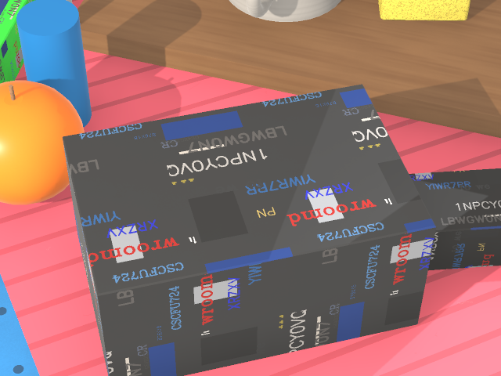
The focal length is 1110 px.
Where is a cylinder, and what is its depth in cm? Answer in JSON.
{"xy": [55, 50], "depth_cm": 68.7}
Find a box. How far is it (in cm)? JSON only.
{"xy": [246, 233], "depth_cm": 56.7}
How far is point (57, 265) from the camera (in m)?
0.66
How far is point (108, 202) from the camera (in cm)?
58.1
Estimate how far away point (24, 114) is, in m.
0.65
